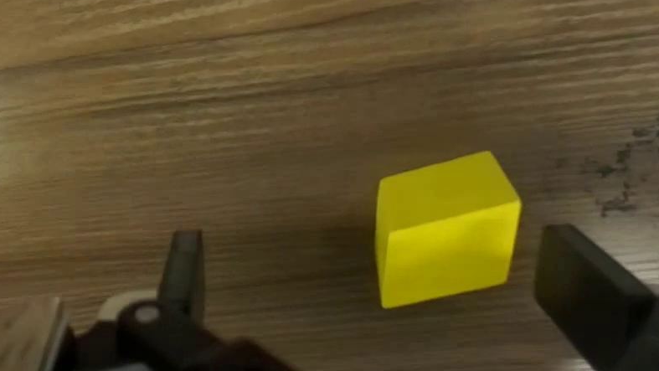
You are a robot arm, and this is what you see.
Judge whether the point at (339,173) lies more than 50 cm away from the camera.
(1) No
(2) Yes
(1)
What's the depth of the point at (79,77) in this frame?
(1) 14 cm
(2) 23 cm
(2)
Less than 10 cm between the lens and the point at (332,118)?
(1) No
(2) Yes
(1)
Which of the point at (264,4) and the point at (305,255) is the camera farther from?
(1) the point at (305,255)
(2) the point at (264,4)
(1)
How far is the point at (424,275) from where the picture was taken?
(1) 12 cm
(2) 25 cm
(3) 49 cm
(2)
What's the camera depth reading for the point at (424,184)?
(1) 25 cm
(2) 39 cm
(1)
